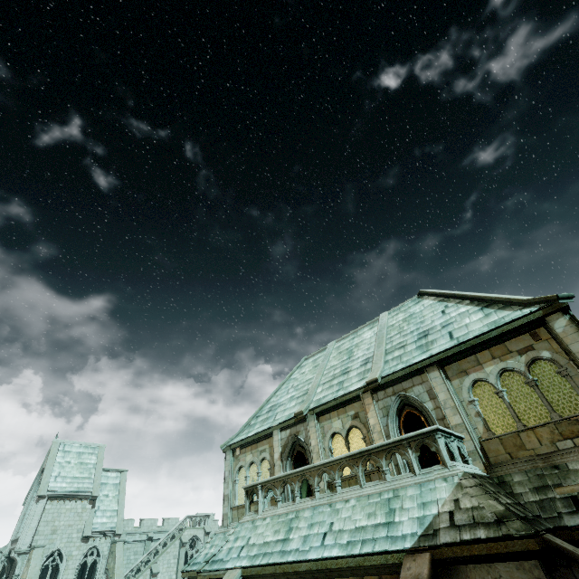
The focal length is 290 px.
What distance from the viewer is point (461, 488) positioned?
7.38 m

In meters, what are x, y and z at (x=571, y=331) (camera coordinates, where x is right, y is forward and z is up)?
(8.94, 9.18, -1.33)

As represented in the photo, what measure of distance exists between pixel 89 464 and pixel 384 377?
37.5m

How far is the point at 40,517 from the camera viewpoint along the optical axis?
2758 cm

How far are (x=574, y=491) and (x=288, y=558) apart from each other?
26.6 ft

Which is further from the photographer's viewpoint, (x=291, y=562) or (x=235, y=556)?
(x=235, y=556)

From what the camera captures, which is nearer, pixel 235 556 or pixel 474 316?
pixel 235 556

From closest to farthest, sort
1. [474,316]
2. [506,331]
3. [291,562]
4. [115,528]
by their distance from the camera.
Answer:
[291,562]
[506,331]
[474,316]
[115,528]

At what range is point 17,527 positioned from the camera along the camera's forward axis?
2862 cm

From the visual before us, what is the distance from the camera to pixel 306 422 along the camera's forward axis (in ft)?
49.2

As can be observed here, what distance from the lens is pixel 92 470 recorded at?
3275cm

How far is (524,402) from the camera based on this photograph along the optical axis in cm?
1922

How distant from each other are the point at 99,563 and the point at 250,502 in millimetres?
29800

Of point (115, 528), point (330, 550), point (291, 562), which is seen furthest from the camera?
point (115, 528)

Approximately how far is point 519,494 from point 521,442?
1.54 metres

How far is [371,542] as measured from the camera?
25.2ft

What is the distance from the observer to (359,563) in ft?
24.8

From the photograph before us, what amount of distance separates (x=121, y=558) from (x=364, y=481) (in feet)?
111

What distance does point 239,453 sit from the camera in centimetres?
1748

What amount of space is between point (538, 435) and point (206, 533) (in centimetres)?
4303

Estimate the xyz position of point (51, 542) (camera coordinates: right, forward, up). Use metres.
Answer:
(-22.54, 27.38, -23.91)

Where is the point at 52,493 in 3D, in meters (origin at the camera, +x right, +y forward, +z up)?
(-23.64, 28.81, -20.30)

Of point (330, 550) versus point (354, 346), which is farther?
point (354, 346)
